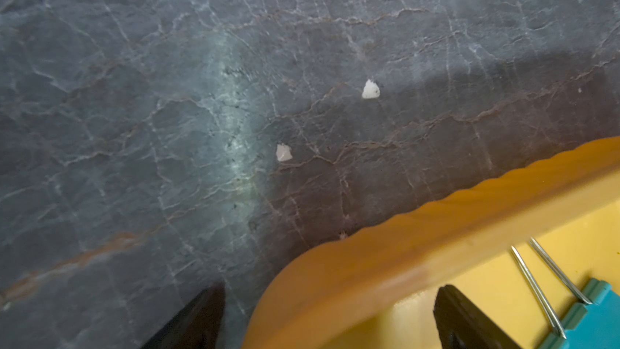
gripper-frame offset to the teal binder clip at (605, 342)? right: 0.136 m, then down: 0.042 m, then forward: 0.007 m
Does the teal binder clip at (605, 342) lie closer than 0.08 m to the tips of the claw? no
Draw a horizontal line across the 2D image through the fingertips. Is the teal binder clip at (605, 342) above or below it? below
